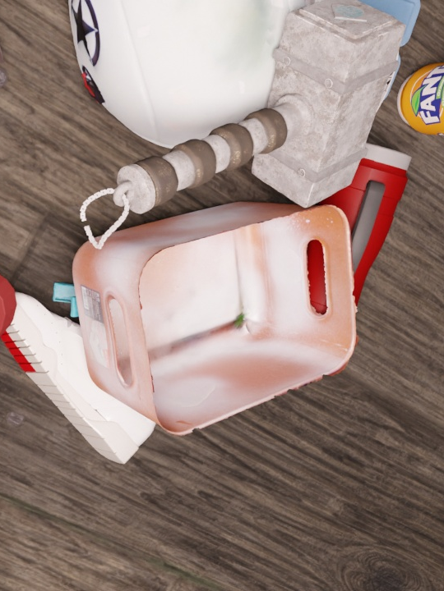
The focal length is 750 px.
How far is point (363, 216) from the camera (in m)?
0.807
